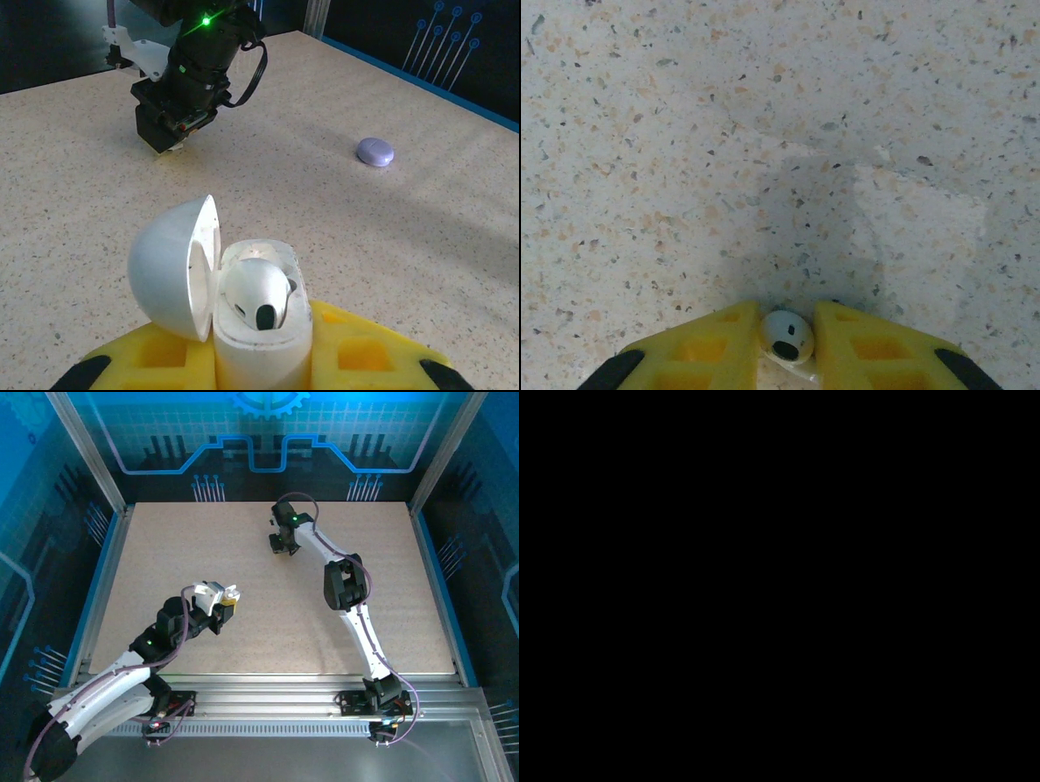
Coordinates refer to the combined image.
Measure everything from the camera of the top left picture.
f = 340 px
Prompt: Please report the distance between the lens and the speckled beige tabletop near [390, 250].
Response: 0.362 meters

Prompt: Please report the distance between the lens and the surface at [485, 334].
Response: 0.302 meters

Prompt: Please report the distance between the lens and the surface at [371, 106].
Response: 0.592 meters

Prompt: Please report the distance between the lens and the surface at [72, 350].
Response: 0.255 meters

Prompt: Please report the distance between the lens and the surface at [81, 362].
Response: 0.061 meters

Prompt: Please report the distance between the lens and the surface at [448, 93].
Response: 0.692 meters

